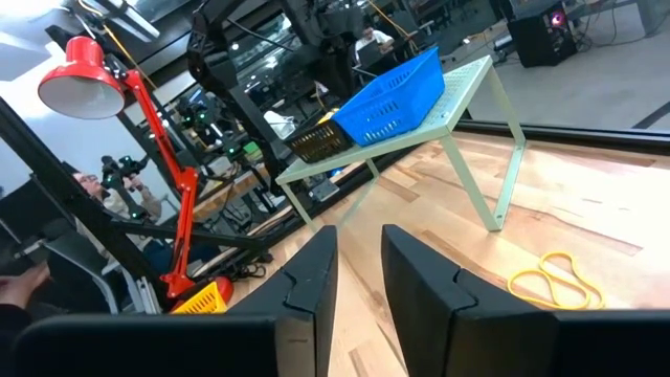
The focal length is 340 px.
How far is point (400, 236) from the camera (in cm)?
9.6
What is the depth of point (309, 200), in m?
0.770
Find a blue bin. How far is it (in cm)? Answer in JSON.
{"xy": [384, 111], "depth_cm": 40.8}
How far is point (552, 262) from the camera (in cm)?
33.8
